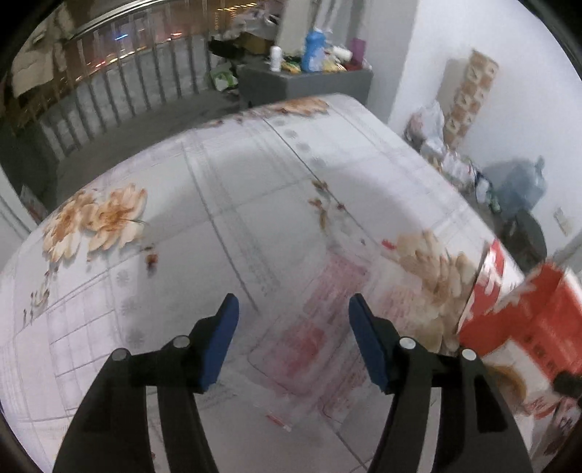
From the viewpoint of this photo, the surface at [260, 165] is 8.2 in away.
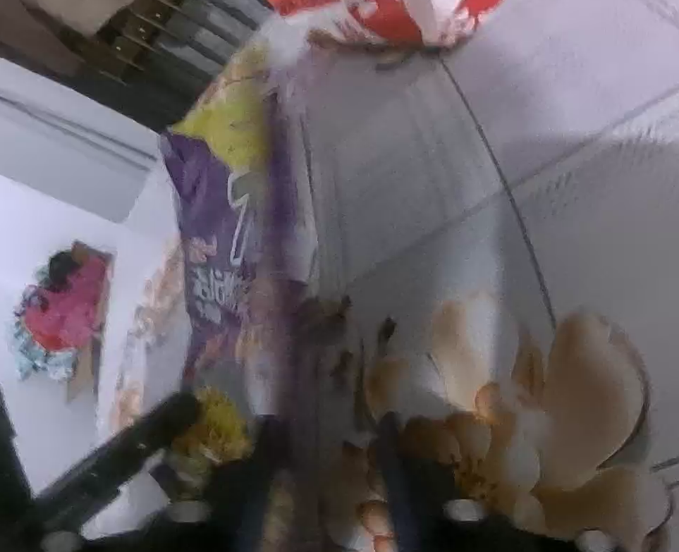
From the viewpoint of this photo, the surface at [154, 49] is 83.0 in away.
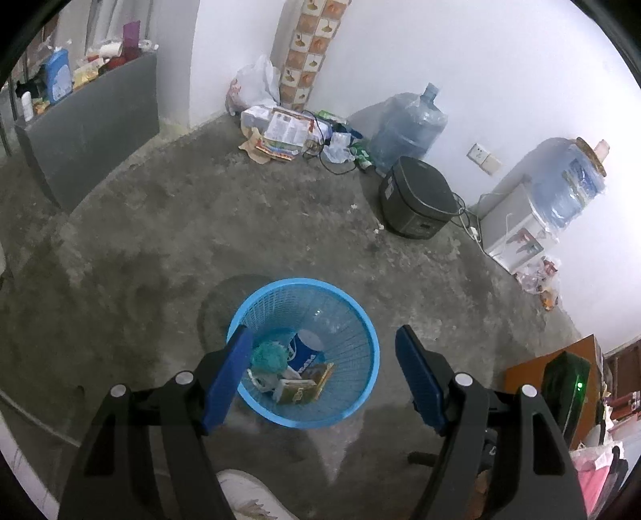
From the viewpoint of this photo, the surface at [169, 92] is 27.1 in away.
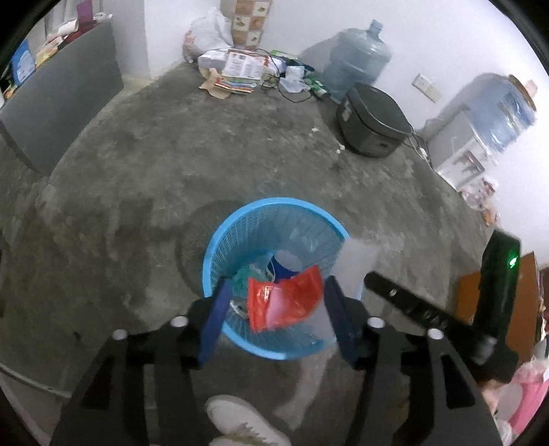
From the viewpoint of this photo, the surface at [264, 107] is 28.2 in away.
